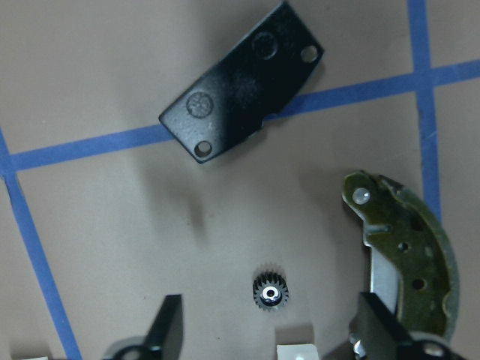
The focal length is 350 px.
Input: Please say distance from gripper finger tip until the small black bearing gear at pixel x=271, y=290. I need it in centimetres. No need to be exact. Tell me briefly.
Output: 5 centimetres, roughly.
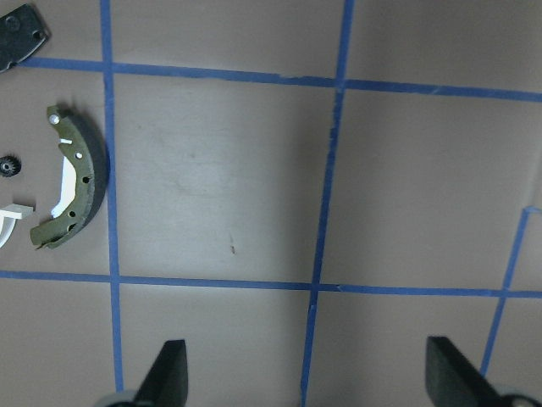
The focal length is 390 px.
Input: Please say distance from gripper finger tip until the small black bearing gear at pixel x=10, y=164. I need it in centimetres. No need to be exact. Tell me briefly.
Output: 41 centimetres, roughly.
